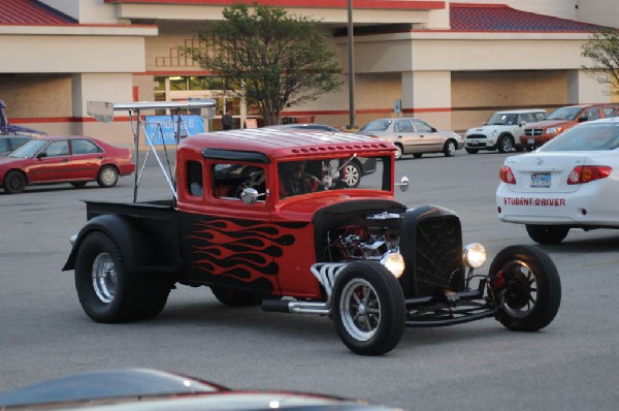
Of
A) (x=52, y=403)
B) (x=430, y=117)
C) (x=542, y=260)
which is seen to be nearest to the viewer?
(x=52, y=403)

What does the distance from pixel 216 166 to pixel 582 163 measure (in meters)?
5.82

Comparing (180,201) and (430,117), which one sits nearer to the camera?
(180,201)

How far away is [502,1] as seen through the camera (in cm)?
6744

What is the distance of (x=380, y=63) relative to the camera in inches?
2334

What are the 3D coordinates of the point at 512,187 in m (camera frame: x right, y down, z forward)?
(2.48, -0.22, 15.82)

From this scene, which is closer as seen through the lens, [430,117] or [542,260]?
[542,260]

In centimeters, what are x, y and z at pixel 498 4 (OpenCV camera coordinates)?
(982, -1041, 6712)

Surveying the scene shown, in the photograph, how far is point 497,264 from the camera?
1038 cm

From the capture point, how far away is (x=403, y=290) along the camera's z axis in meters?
9.76

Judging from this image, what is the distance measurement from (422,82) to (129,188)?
95.3 ft

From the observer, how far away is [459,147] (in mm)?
46344

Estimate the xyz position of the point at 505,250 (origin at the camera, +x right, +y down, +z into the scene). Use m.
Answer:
(1.56, 0.36, 10.33)

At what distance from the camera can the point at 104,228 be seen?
11.2 metres

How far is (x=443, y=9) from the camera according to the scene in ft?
194

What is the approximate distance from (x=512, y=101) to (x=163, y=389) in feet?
210

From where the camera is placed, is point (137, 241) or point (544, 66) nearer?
point (137, 241)

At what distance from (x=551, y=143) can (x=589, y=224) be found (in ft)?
4.96

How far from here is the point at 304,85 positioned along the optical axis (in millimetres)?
51469

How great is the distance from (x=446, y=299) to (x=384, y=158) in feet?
6.00

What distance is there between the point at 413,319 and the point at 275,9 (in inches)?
1613

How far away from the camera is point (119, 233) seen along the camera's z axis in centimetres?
1104

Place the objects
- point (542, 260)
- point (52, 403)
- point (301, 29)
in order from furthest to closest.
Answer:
point (301, 29) > point (542, 260) > point (52, 403)
